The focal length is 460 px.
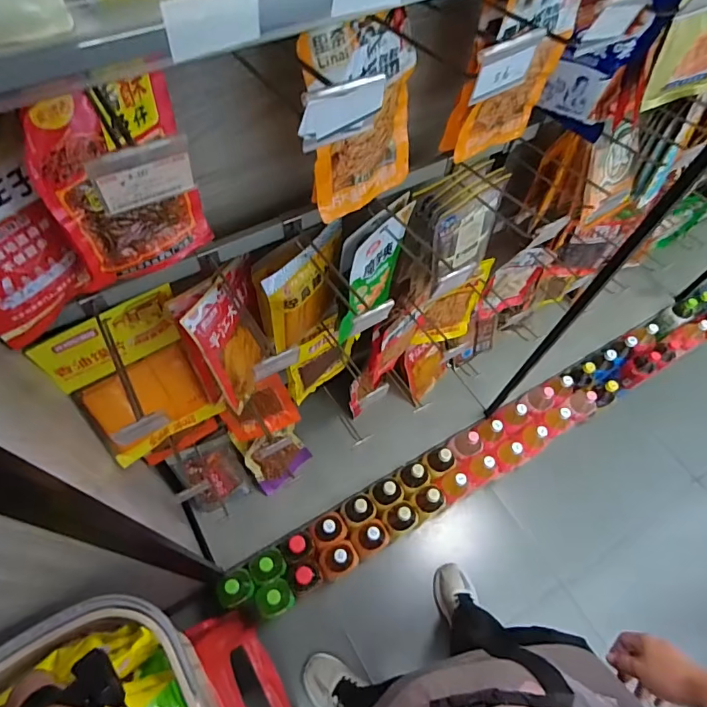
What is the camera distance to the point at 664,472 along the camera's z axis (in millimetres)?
1644

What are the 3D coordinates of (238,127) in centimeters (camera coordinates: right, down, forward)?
(-15.0, -29.1, 60.1)

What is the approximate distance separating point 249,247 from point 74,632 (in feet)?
1.997

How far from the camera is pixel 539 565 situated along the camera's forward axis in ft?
4.821

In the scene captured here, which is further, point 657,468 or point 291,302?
point 657,468

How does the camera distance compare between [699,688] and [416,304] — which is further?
[416,304]

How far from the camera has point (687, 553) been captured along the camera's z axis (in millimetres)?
1602

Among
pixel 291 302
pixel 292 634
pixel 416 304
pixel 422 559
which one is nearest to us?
pixel 291 302

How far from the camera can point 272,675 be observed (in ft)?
3.549

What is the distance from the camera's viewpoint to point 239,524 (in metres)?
1.270

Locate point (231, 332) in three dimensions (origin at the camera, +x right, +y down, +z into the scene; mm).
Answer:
(-198, -34, 736)

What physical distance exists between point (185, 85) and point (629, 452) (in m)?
1.759

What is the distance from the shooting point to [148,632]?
0.611 metres

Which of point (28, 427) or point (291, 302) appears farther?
point (291, 302)

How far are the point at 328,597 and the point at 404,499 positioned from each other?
353 mm

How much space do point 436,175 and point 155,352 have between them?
565mm

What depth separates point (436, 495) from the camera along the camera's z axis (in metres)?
1.234

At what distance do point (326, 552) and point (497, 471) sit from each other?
0.573m

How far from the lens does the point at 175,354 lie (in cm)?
76.4

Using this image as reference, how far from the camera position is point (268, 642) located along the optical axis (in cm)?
118.1

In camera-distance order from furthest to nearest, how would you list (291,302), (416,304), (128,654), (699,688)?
1. (416,304)
2. (291,302)
3. (128,654)
4. (699,688)

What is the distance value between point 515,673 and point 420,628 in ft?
3.316

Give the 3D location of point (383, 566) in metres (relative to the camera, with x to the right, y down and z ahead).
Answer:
(0.084, 0.624, 1.331)
